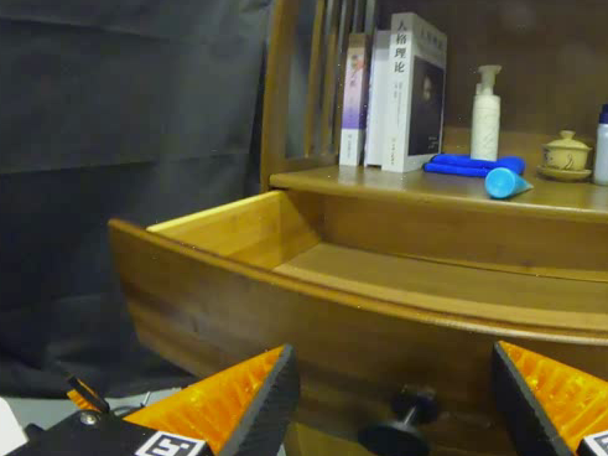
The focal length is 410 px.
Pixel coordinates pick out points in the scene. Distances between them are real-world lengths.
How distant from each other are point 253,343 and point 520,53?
0.681 m

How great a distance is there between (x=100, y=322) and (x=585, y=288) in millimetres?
1040

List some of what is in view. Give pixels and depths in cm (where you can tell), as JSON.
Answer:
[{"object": "lidded cup", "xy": [566, 154], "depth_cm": 48.5}, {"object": "folded cloth", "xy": [469, 165], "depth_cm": 54.1}, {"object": "pump bottle", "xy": [486, 115], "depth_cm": 55.3}, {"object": "drawer", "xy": [453, 300], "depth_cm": 39.9}, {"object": "bench", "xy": [602, 203]}]

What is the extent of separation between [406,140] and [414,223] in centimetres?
14.1

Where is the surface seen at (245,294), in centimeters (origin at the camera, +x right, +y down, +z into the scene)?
(-3.3, 4.2, 22.3)

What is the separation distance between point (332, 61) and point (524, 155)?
0.379 metres

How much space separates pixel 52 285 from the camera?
2.659 ft

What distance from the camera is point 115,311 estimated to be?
3.182 feet

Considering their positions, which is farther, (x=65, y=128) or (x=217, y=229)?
(x=65, y=128)

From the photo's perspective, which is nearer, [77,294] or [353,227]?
[353,227]

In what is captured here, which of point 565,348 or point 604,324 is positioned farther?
point 604,324

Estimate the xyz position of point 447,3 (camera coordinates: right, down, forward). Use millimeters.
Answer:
(254, -484, 617)

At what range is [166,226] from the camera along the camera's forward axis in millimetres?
336

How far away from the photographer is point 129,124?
87.4 centimetres

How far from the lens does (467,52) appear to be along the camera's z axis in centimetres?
62.6

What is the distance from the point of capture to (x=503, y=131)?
629 mm

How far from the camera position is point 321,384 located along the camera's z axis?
219mm

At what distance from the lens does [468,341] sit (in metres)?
0.159
